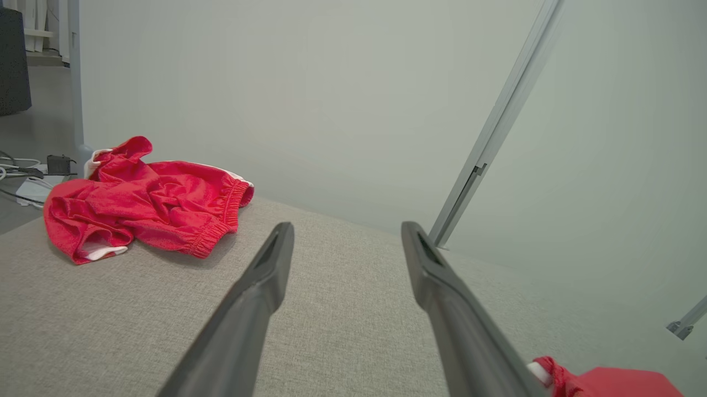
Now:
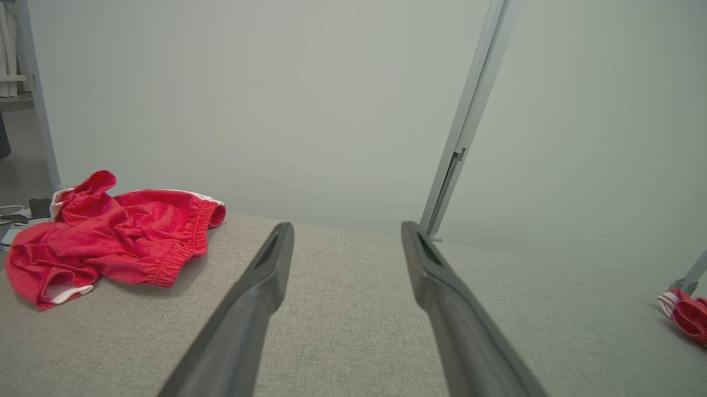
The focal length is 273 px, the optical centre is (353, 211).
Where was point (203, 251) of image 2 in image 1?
[235, 228]
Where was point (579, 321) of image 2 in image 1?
[586, 346]
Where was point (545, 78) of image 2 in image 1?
[575, 105]
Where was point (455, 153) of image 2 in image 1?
[476, 167]
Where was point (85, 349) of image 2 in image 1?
[120, 308]
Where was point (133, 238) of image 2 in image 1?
[168, 206]
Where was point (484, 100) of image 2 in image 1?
[512, 119]
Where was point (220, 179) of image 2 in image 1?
[242, 161]
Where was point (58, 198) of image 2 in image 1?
[96, 157]
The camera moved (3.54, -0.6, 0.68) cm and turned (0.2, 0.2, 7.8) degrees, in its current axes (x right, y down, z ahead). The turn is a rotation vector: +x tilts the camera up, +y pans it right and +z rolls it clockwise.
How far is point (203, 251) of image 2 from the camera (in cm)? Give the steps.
In image 1: (235, 228)
Lens distortion: small
With the camera's turn undone = (235, 228) rotated by (-0.2, -0.2, -7.8) degrees = (237, 245)
Disparity in x = 237 - 203 = 34 px
Pixels from centre = 237 - 353 = -116 px
Depth = (focal length * move right - pixels from centre * move ahead) / disparity = (273 * 3.54 - (-116) * 0.68) / 34 = (966.42 - (-78.88)) / 34 = 1045.3 / 34 = 30.7 cm
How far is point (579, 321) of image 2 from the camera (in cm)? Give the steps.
In image 1: (586, 346)
Lens distortion: too large to triangulate
Depth: about 32.6 cm
